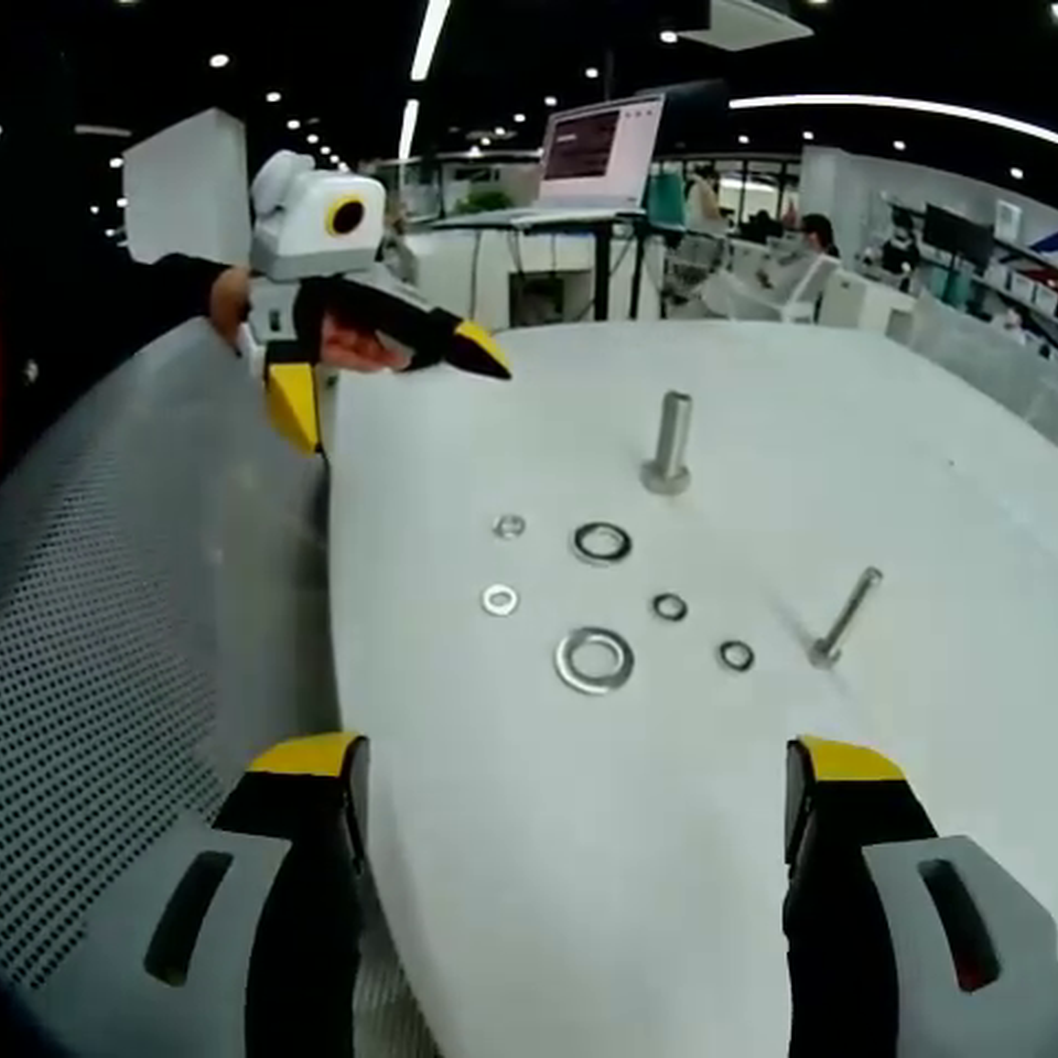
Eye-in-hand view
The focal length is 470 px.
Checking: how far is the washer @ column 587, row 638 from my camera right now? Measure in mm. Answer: The depth is 219 mm.
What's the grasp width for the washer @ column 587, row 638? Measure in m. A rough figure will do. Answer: Around 0.04 m across.
